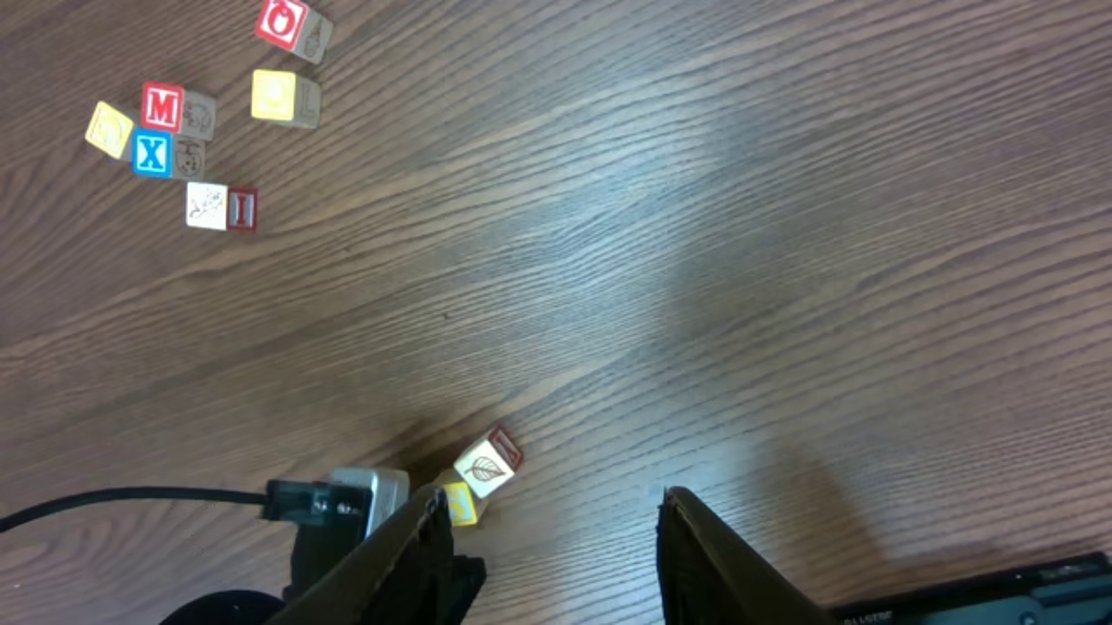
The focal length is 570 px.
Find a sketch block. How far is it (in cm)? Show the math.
Location: (284, 92)
Edges: (284, 124), (288, 72)
Apparent span = sqrt((288 - 284)**2 + (124 - 72)**2) = 52 px
True span ~ 3.2 cm
Depth = focal length * true span / apparent span = 570 * 3.2 / 52 = 35.1 cm
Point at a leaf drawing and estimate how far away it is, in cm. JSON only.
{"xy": [483, 469], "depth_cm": 36.7}
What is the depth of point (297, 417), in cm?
42.1
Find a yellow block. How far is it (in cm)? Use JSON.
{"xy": [110, 124], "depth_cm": 38.2}
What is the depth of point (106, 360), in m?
0.445
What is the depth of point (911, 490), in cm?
35.1
